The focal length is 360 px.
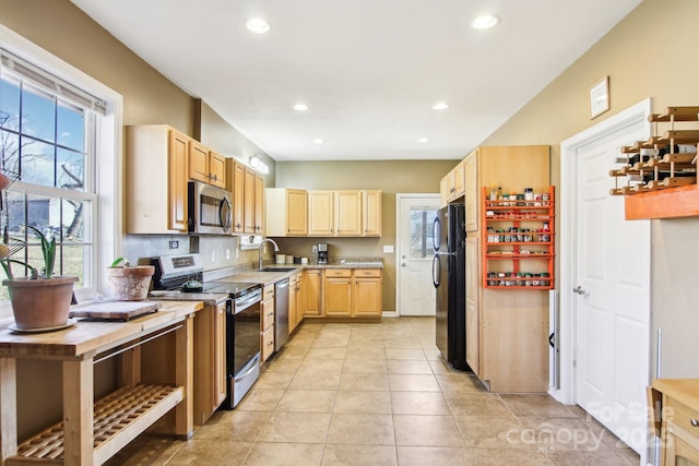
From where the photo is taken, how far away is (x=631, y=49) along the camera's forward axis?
2.10m

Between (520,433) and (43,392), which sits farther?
(520,433)

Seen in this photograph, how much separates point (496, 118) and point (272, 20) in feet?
9.00

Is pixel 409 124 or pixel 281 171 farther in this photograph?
pixel 281 171

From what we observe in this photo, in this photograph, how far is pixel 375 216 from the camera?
581 cm

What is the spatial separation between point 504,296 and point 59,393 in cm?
310

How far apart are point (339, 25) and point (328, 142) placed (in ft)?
9.07

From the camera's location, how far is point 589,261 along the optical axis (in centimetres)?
265

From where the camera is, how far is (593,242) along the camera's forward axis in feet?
8.52

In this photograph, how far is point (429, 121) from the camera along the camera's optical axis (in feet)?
13.4

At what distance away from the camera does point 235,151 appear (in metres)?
4.39

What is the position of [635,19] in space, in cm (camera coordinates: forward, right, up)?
(206, 165, 123)

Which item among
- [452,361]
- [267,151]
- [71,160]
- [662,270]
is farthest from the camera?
[267,151]

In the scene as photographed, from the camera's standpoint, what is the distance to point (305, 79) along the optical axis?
3033 mm

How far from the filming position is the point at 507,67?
9.18 ft

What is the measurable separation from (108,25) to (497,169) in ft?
9.86

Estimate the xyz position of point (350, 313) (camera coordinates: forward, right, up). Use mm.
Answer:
(5531, 8, -1249)

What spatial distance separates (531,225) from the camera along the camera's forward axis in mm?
3004

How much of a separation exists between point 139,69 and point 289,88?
118cm

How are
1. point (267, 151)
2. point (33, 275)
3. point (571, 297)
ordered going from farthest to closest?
point (267, 151), point (571, 297), point (33, 275)

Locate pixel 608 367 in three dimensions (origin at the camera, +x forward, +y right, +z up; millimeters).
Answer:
(2439, 1767, -915)

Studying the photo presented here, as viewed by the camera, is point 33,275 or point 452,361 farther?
point 452,361

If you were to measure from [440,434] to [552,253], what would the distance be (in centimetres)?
168
